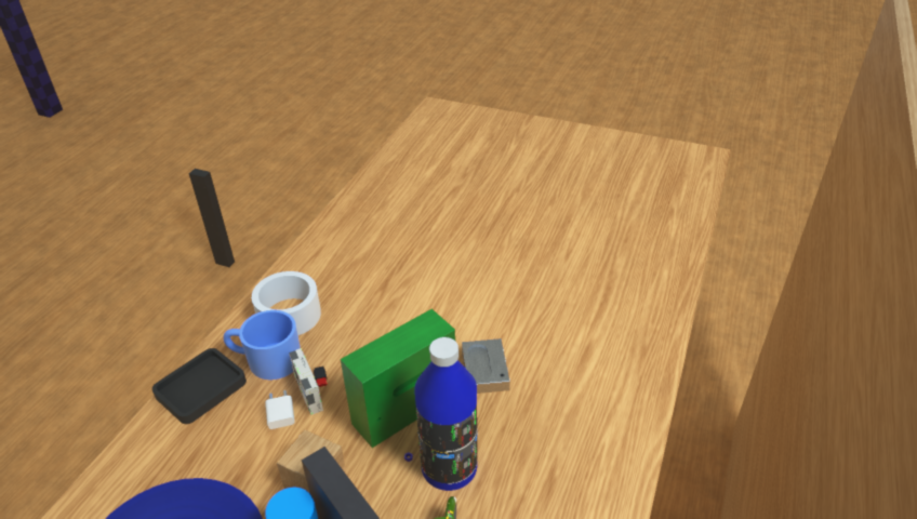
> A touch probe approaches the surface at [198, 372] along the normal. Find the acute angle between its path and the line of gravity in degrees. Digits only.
1
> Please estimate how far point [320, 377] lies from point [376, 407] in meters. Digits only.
0.15
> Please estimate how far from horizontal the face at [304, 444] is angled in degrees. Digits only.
0
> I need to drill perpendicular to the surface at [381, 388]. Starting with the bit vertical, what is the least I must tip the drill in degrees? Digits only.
90
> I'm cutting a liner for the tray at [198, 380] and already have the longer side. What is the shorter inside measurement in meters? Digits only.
0.07
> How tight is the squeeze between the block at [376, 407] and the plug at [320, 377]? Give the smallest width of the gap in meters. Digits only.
0.08
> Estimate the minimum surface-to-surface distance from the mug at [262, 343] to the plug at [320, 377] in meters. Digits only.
0.03
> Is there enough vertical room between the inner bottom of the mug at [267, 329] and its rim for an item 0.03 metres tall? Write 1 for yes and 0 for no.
1
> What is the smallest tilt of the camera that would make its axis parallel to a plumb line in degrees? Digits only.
50
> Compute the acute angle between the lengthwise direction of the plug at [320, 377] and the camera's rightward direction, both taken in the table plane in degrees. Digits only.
74
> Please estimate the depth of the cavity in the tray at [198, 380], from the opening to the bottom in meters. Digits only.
0.01
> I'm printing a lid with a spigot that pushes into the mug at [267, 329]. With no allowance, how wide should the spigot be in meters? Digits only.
0.07
